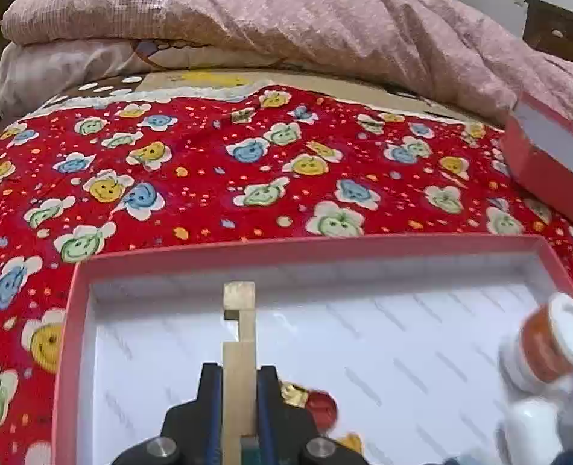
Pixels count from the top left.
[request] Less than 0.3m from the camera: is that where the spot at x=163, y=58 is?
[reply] no
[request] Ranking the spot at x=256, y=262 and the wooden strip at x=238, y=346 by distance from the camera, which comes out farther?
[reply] the spot at x=256, y=262
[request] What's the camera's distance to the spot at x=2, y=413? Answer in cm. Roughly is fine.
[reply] around 11cm
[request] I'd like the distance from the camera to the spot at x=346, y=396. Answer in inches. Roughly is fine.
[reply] around 6in
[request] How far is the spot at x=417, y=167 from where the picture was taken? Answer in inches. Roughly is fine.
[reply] around 13in
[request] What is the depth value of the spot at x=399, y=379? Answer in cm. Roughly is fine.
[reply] around 16cm
